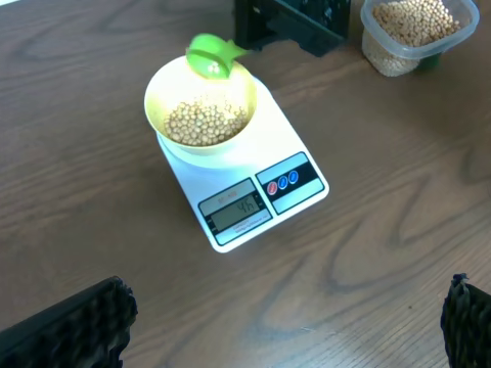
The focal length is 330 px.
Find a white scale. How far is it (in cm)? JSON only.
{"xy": [250, 187], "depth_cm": 38.0}
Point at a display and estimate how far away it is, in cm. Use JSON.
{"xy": [242, 208], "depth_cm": 37.3}
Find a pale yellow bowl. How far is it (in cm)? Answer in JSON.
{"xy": [177, 85], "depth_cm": 38.0}
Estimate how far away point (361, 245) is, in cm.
38.8
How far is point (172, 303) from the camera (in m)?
0.34
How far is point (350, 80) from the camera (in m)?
0.48
